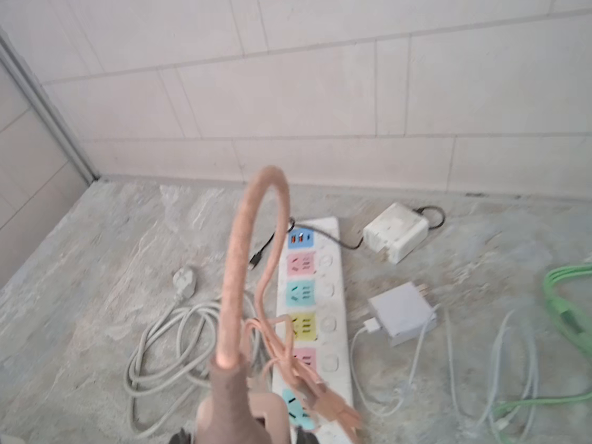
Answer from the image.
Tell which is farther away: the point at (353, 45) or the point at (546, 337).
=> the point at (353, 45)
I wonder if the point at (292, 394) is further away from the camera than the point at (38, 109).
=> no
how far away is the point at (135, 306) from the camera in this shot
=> approximately 49.3 centimeters
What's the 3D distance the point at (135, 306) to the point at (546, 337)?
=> approximately 49.6 centimeters
